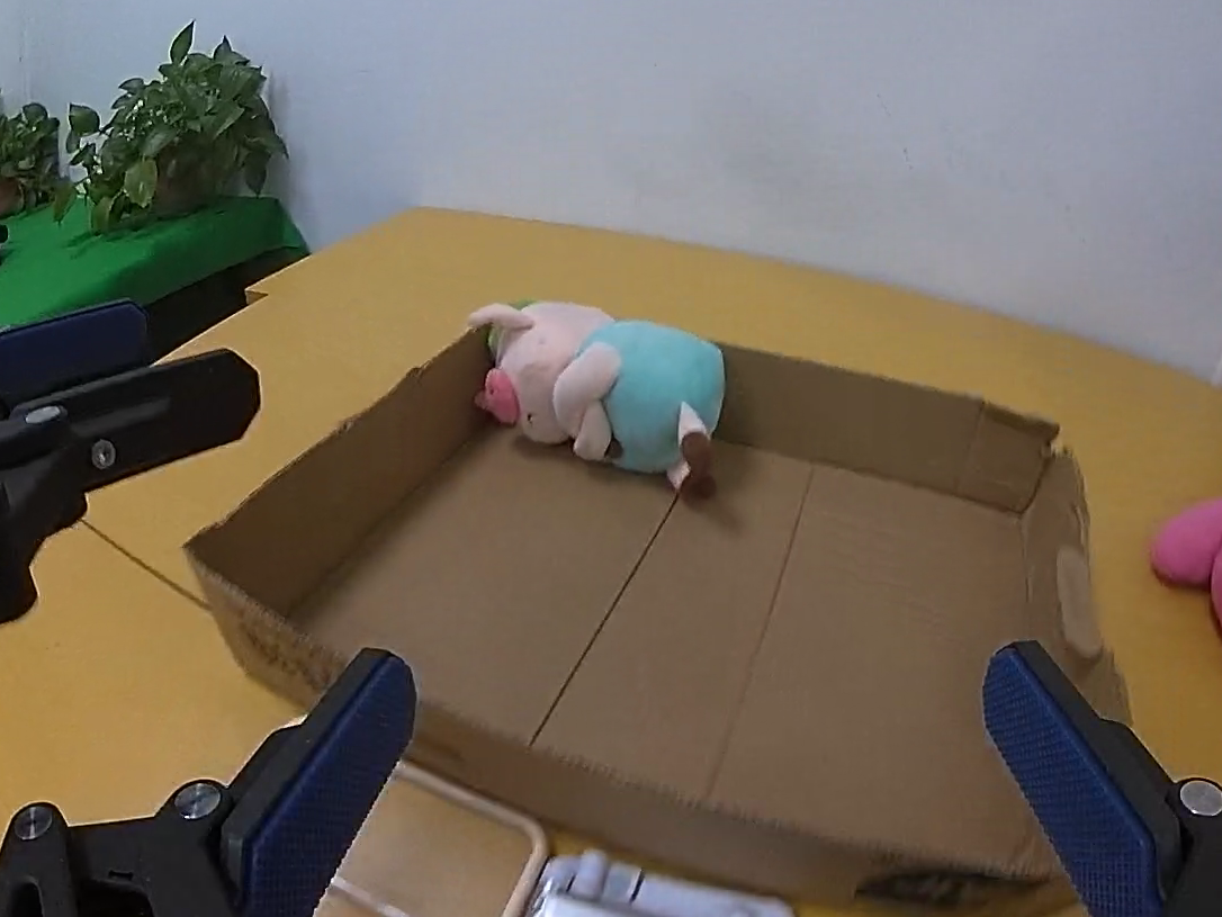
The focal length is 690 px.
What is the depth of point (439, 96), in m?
0.94
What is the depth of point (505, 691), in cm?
32.8
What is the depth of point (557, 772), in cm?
23.1
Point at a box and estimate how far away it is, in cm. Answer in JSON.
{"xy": [740, 684], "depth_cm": 35.0}
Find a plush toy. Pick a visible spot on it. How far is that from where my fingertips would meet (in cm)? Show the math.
Where the fingertips would meet: at (700, 639), depth: about 12.9 cm
Plush toy: at (640, 394), depth: about 43.9 cm
Forward = object depth - fingertip depth = 43.9 - 12.9 = 31.0 cm
Right of the fingertips: about -3.5 cm
Down from the fingertips: about -7.1 cm
Distance = sqrt(forward^2 + right^2 + down^2) = sqrt(31.0^2 + (-3.5)^2 + (-7.1)^2) = 32.0 cm
